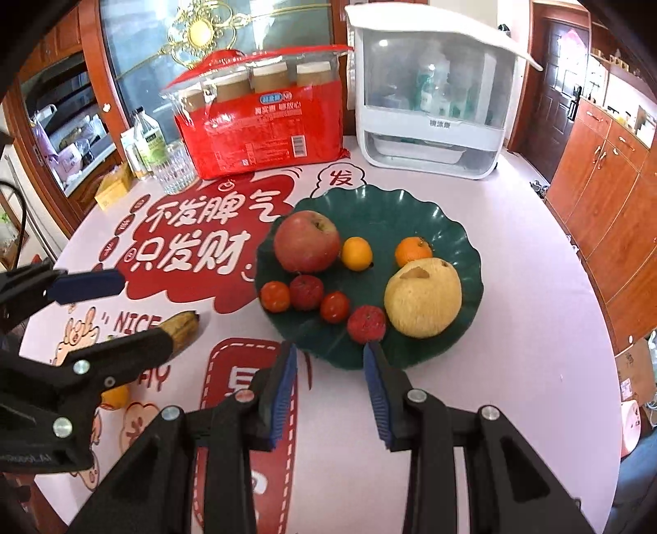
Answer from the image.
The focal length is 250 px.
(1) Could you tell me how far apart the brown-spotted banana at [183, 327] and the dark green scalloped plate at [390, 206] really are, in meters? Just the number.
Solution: 0.283
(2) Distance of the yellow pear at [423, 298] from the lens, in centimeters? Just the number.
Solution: 18.1
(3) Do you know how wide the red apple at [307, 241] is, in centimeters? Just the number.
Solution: 6.8
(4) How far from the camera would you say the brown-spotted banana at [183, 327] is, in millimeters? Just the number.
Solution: 218
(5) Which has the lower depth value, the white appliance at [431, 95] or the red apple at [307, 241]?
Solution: red apple
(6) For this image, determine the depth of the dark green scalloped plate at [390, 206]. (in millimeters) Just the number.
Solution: 309
